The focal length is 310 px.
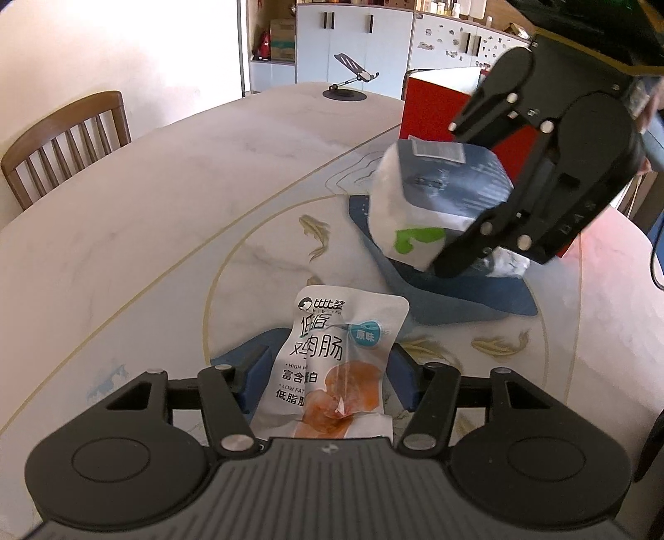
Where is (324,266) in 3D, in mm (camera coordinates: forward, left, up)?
(222, 6, 7)

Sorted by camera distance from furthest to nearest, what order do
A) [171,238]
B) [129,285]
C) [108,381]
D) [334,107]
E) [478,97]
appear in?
[334,107] > [171,238] > [129,285] > [478,97] > [108,381]

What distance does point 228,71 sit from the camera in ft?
3.281

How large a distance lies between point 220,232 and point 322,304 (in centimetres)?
12.8

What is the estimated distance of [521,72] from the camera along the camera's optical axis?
0.133 meters

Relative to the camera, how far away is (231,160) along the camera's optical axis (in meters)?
0.320

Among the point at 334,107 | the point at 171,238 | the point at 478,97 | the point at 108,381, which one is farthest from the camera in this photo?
the point at 334,107

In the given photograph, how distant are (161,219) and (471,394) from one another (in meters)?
0.274

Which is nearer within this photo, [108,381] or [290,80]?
[108,381]

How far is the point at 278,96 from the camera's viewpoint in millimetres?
477

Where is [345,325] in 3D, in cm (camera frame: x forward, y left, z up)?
(15.5, -0.6, -2.5)

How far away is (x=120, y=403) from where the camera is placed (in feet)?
0.218

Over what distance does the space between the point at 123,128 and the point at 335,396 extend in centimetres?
104.5

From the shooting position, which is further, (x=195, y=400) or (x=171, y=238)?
(x=171, y=238)

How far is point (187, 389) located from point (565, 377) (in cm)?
23.1

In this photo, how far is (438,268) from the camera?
0.584 feet

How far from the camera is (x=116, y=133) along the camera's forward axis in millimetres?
728

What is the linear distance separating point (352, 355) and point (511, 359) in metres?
0.117

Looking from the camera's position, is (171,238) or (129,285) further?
(171,238)

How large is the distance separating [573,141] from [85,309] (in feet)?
1.069

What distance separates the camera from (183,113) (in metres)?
0.962

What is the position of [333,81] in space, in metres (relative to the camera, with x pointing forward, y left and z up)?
(2.015, -0.006, 1.499)

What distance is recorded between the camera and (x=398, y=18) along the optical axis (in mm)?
1418
